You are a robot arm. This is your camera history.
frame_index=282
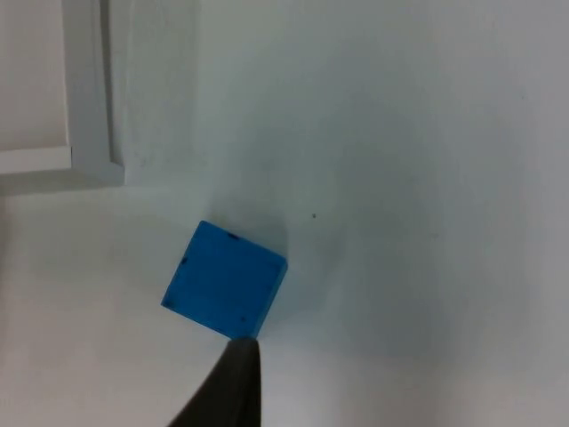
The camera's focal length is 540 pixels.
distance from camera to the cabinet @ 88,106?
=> About 31.7 cm.
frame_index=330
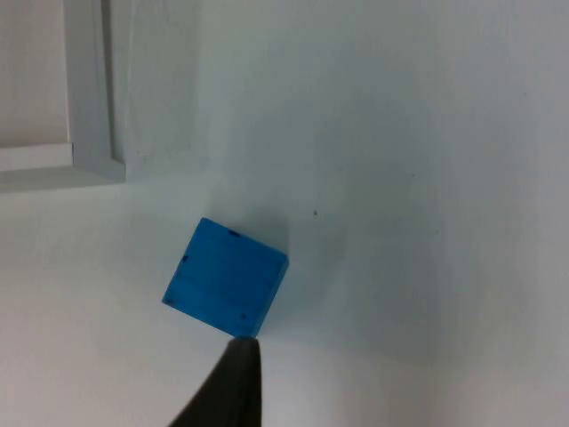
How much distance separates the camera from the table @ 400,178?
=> About 33.3 cm.
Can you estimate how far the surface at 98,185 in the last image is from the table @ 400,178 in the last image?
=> About 18.8 cm.
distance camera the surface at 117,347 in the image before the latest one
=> About 32.9 cm.
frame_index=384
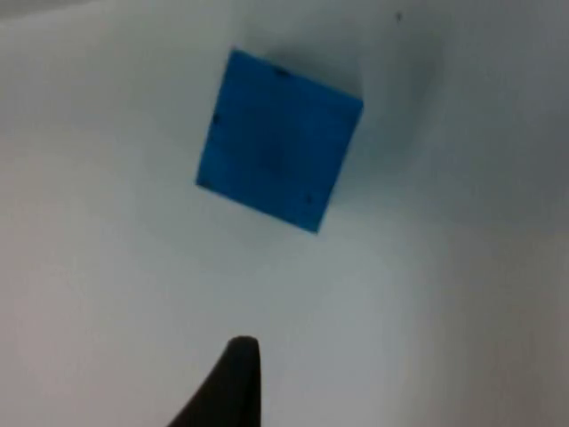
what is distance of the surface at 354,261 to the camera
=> About 25.3 cm.
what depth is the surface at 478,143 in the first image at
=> About 33.5 cm.
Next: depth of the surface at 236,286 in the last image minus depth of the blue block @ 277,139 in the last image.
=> About 7.0 cm.
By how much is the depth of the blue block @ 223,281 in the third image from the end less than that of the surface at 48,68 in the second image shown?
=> 7.9 cm.
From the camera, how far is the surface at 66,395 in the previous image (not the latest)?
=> About 32.7 cm.
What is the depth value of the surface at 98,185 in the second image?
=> About 34.1 cm.
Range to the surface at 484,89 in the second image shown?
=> About 33.8 cm.
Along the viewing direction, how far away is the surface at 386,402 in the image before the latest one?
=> About 31.4 cm.
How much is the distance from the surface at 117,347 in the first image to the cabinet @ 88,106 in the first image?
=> About 14.4 cm.
